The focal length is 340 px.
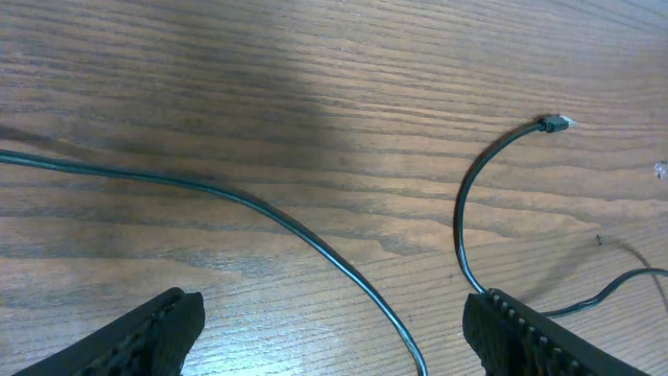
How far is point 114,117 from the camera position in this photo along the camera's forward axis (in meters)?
0.15

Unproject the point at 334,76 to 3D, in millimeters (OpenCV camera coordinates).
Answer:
(-1, -66, 202)

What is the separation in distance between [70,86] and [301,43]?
115 mm

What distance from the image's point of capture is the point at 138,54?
0.16 meters

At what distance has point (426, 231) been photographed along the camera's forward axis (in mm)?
212

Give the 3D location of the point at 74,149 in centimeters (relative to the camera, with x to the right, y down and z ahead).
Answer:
(-11.4, -1.7, 14.7)

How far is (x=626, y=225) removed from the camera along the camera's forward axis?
11.57 inches

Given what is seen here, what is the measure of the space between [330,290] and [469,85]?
174 millimetres

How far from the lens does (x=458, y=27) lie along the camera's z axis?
247 millimetres

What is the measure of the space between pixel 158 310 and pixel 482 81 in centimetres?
25.1

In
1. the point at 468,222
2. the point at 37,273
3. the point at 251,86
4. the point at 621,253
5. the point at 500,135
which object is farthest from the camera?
the point at 621,253

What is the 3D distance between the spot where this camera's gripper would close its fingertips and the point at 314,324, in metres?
0.09

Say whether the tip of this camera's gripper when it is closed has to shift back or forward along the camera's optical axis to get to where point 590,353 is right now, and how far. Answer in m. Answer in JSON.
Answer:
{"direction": "back", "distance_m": 0.034}

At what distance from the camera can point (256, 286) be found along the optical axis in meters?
0.17

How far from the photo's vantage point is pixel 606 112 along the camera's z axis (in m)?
0.31

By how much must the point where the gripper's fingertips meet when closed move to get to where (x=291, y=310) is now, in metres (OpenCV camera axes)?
(-0.022, 0.029, 0.078)

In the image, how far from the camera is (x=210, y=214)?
16.5 centimetres

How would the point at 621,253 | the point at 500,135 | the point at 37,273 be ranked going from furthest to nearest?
1. the point at 621,253
2. the point at 500,135
3. the point at 37,273

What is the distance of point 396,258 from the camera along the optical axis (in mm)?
201

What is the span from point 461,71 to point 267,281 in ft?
0.64

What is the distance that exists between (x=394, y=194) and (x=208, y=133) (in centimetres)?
11.1

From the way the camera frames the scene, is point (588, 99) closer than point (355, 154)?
No

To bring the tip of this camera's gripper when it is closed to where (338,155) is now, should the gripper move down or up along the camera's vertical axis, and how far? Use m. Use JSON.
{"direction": "up", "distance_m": 0.053}

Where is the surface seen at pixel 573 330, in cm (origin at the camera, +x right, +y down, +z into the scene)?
(17.7, 10.6, 25.1)

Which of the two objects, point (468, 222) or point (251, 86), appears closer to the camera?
point (251, 86)

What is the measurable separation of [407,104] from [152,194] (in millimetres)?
156

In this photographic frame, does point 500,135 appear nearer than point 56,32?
No
